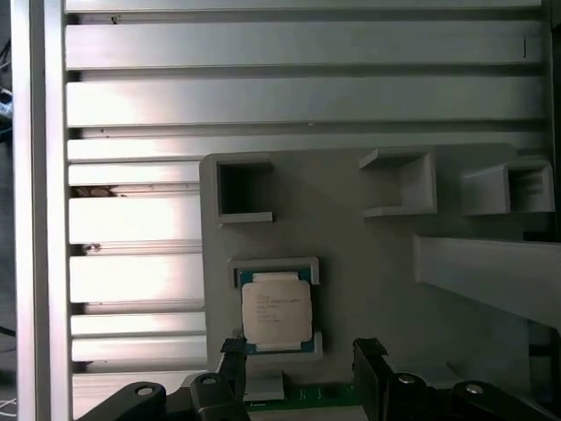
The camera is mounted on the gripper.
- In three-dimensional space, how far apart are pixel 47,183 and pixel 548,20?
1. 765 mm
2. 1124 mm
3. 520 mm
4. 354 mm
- 4.
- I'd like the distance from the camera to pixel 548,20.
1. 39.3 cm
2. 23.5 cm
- 2.
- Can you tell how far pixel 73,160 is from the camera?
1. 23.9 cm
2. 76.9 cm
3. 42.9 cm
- 1.
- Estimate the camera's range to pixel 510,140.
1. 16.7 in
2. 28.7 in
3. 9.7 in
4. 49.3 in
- 3.
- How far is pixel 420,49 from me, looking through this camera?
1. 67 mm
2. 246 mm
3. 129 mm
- 2.
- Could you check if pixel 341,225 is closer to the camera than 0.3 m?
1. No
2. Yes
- 2.
